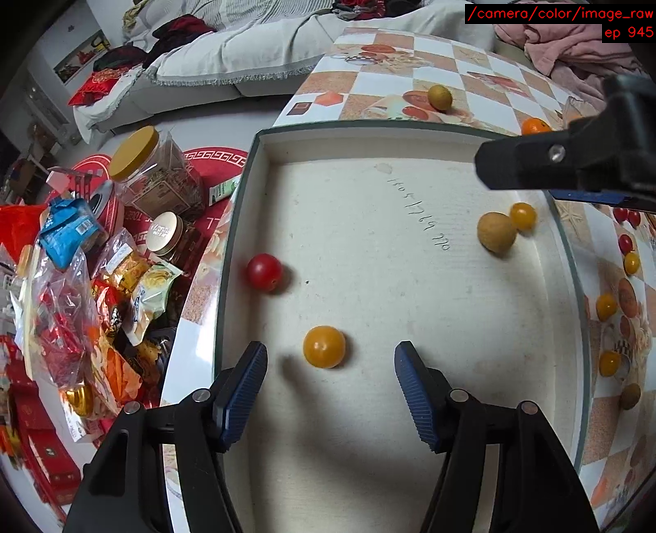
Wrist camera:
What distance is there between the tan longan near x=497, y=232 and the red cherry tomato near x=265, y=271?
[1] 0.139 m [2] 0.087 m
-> 1
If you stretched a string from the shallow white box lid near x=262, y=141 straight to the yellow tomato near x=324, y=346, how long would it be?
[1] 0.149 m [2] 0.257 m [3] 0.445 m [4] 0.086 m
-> 1
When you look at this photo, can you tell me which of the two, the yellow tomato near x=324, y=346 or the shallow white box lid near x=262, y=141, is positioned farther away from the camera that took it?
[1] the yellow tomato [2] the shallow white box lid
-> 2
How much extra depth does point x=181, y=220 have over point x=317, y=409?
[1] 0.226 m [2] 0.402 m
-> 1
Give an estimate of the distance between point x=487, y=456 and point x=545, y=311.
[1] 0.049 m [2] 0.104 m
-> 2
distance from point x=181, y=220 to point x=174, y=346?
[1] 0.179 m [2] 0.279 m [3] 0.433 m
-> 2
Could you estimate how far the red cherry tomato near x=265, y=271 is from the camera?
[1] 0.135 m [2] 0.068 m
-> 1
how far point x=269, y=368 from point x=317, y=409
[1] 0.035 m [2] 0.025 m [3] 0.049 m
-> 1
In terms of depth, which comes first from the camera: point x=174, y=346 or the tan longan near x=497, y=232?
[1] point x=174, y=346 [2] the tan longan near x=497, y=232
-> 2
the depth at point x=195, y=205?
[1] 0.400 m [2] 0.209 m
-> 1
